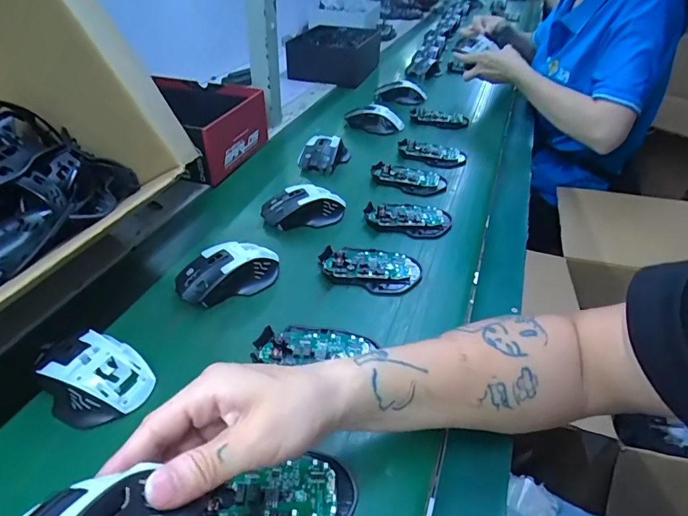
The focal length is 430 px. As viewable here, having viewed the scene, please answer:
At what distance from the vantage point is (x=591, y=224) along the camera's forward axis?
823 mm

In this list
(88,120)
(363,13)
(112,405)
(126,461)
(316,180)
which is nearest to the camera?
(126,461)

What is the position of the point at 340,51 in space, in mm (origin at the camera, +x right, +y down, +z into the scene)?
(-9, -499, 1046)

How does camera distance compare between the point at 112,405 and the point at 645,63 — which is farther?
the point at 645,63

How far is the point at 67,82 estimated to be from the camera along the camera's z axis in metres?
0.444

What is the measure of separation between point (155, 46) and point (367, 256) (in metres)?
0.831

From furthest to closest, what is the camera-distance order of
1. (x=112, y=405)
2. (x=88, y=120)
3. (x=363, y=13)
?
(x=363, y=13) → (x=88, y=120) → (x=112, y=405)

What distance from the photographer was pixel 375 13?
1557 millimetres

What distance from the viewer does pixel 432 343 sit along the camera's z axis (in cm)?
32.2

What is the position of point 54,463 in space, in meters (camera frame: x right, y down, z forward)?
(-0.220, 0.157, 0.330)

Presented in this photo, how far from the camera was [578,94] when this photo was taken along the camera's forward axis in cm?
73.0

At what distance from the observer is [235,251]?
479 millimetres

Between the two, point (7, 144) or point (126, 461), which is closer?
point (126, 461)

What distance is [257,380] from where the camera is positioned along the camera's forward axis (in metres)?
0.250

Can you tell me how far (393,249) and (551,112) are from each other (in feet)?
1.406

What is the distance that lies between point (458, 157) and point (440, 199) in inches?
5.99

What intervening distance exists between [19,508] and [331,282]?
12.53 inches

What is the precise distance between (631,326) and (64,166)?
0.515 m

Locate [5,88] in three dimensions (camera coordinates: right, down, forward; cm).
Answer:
(-37.4, -18.7, 47.9)

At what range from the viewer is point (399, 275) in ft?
1.629

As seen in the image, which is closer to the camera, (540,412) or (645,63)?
(540,412)

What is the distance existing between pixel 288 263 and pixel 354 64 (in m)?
0.768

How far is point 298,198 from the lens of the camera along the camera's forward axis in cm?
55.9
